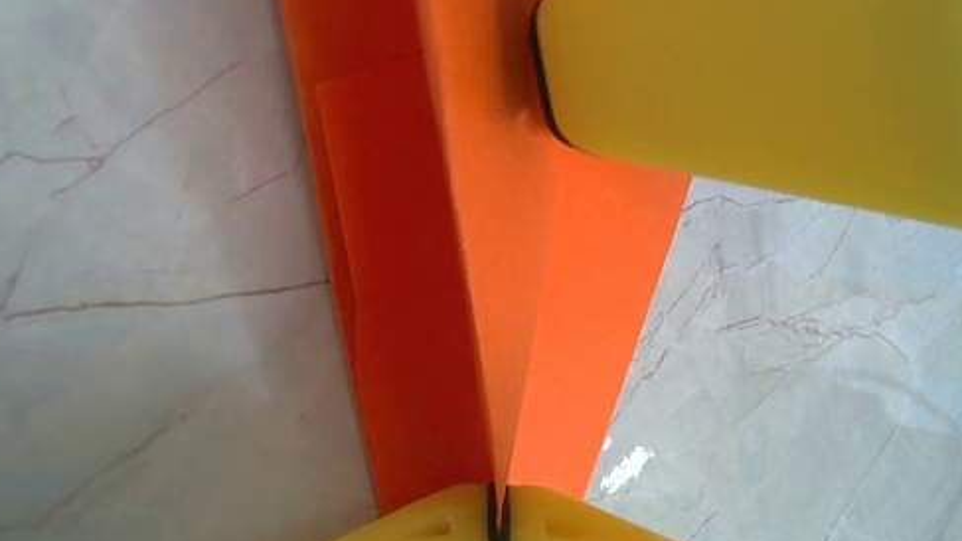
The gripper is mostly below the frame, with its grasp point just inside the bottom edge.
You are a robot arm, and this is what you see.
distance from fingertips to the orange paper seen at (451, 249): 3.6 cm
